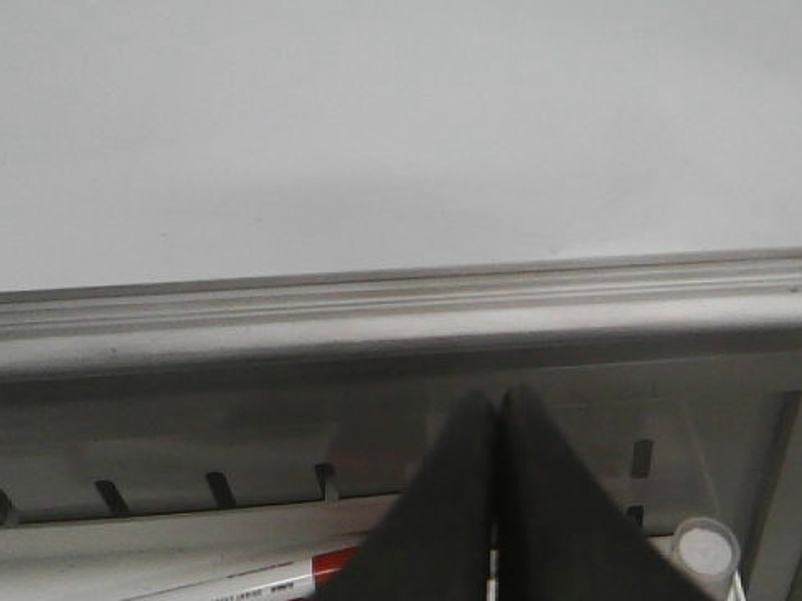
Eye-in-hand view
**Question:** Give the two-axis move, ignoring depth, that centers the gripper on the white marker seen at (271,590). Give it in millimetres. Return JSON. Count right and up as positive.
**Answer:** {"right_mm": -85, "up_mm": -159}

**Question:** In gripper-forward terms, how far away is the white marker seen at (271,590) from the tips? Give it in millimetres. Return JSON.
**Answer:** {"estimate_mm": 136}

